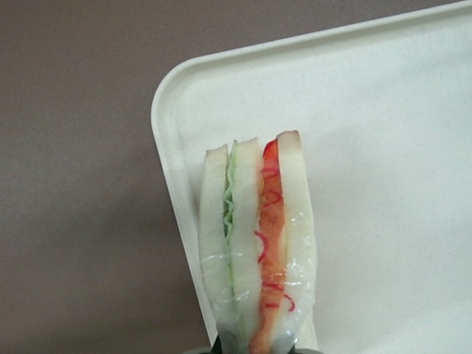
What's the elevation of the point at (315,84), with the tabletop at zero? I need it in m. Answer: 0.000
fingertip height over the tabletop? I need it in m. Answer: 0.071
